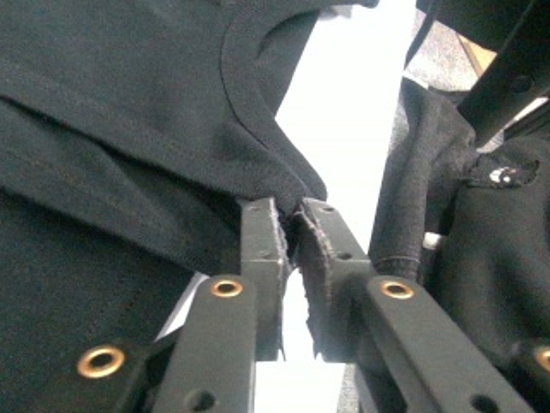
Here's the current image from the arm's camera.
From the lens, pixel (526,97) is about 0.457 metres away.
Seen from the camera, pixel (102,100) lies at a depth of 0.140 metres.
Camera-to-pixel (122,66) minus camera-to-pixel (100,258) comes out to 0.032 metres.
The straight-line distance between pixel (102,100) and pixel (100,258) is 0.063 metres.
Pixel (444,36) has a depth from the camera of 1.581 metres.
